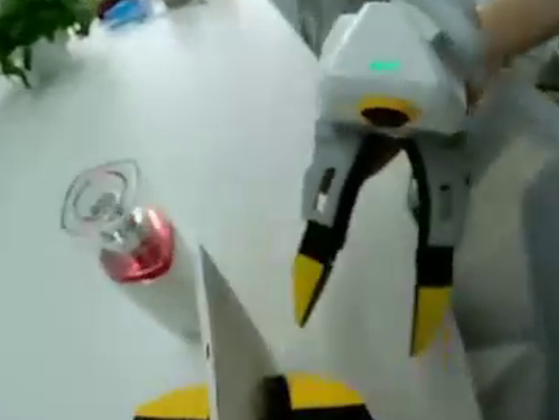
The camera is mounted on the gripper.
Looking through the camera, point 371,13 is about 0.124 m away.
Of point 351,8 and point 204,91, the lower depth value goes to point 204,91.
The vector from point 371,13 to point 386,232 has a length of 0.218 m.
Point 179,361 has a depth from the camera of 0.239 m.
